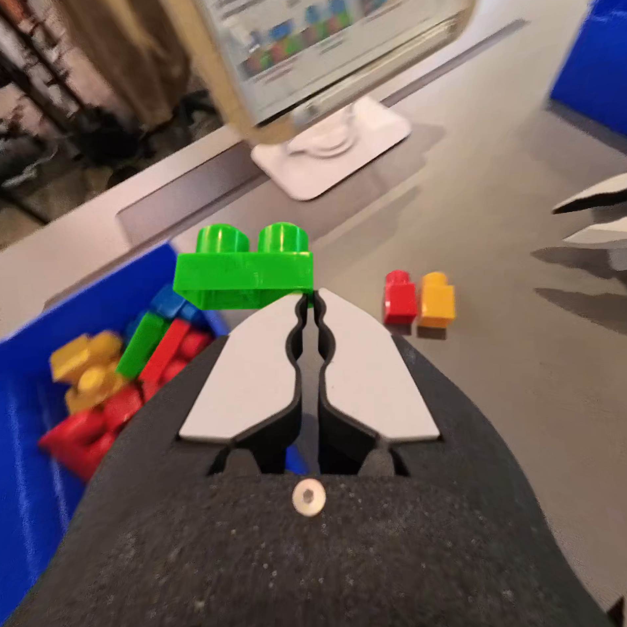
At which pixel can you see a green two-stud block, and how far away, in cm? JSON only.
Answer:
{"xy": [243, 276], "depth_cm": 12.1}

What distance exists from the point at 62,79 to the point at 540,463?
2.72 m

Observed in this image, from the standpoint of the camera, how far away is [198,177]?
453 millimetres

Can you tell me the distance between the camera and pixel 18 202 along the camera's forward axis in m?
0.85

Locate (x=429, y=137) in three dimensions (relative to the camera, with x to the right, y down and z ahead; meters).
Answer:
(0.181, -0.276, 0.415)

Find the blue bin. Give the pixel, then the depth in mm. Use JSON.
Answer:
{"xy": [27, 390], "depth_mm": 271}

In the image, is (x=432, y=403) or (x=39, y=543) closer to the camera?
(x=432, y=403)

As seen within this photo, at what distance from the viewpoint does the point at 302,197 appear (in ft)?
1.31

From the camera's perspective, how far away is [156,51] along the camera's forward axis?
3.507 ft

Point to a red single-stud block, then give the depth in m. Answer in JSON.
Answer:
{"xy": [399, 299], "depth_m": 0.289}

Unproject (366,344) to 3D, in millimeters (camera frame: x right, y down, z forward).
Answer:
(18, 11, 91)

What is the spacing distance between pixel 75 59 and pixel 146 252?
11.595 ft

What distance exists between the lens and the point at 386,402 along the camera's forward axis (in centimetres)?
7.1

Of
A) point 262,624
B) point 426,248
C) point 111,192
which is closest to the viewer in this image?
point 262,624

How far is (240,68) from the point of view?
0.24 meters

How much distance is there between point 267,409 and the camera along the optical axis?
0.07 meters

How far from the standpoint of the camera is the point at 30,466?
234 millimetres

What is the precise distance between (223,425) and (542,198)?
18.21 inches

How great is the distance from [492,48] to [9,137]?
110.59 inches

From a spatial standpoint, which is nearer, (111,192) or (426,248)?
(426,248)

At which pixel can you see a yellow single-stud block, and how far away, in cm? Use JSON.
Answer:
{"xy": [437, 302], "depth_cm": 28.2}
